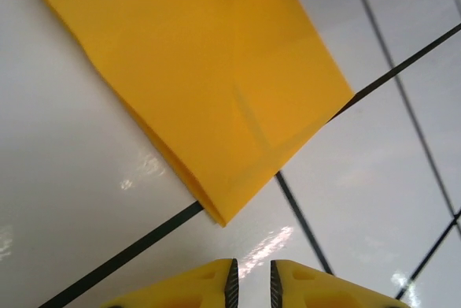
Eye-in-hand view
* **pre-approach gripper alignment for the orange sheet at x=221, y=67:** Left by 1 centimeter and up by 5 centimeters
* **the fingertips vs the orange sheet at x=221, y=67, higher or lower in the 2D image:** Lower
